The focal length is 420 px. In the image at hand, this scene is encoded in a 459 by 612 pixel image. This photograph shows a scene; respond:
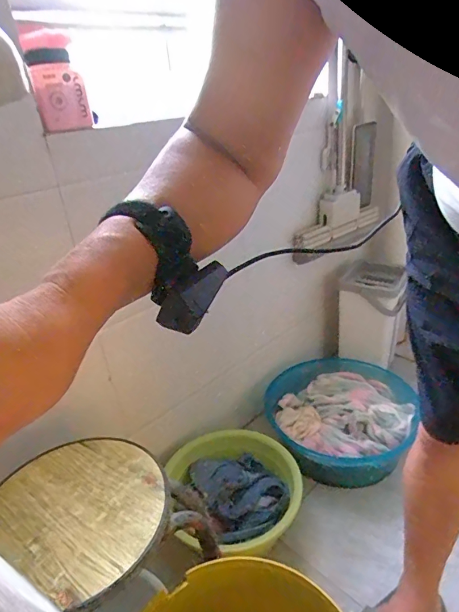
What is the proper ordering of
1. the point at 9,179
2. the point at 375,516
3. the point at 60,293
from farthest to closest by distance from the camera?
1. the point at 375,516
2. the point at 9,179
3. the point at 60,293

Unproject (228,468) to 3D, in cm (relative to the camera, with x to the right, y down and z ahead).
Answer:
(-0.4, 40.7, 104.9)

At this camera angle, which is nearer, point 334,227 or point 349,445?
point 349,445

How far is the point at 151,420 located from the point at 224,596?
1.508 ft

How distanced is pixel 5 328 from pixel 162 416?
0.881 meters

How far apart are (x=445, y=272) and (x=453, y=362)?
0.135 m

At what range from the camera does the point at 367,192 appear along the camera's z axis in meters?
1.348

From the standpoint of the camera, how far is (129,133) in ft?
2.702

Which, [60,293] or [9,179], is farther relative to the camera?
[9,179]

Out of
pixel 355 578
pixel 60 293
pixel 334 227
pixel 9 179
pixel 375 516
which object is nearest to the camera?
pixel 60 293

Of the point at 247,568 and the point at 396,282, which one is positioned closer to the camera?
the point at 247,568

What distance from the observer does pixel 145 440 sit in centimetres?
101.8

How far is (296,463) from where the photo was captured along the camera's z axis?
1.044m

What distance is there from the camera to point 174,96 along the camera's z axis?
95.5 cm

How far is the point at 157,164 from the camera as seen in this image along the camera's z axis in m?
0.347

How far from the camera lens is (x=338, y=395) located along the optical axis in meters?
1.239

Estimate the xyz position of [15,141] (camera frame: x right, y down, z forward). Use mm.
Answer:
(-317, -244, 617)

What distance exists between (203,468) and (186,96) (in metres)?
0.904

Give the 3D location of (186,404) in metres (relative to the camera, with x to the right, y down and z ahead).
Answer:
(-0.115, 0.264, 1.118)

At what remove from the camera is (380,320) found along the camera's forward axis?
4.562 feet

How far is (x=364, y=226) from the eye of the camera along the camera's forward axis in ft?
4.426

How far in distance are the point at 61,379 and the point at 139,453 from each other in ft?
1.606

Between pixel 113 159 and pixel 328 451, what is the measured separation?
85.0 cm
